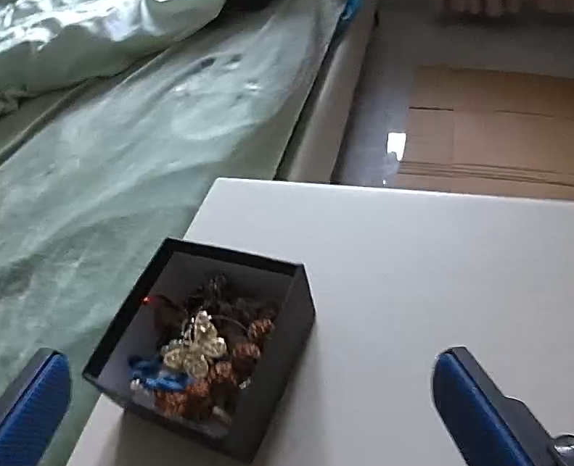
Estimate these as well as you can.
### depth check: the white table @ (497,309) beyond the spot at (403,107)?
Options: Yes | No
No

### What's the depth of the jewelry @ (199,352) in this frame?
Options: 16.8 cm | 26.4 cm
26.4 cm

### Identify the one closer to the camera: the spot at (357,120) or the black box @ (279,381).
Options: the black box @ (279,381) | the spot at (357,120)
the black box @ (279,381)

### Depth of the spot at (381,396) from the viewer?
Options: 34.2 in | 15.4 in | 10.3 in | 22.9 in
10.3 in

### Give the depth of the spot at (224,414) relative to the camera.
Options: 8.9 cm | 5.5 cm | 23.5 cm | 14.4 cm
23.5 cm

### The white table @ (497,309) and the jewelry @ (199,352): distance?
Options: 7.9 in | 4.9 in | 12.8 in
7.9 in

